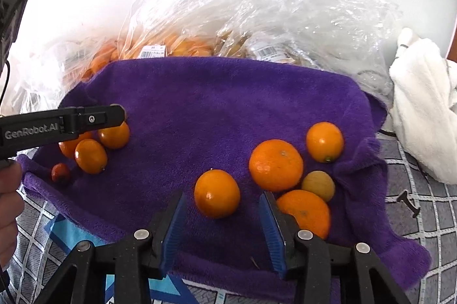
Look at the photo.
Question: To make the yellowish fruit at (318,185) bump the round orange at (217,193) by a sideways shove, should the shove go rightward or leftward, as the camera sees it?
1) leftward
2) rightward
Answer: 1

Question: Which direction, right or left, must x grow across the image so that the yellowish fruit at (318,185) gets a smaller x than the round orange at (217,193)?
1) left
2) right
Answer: 1

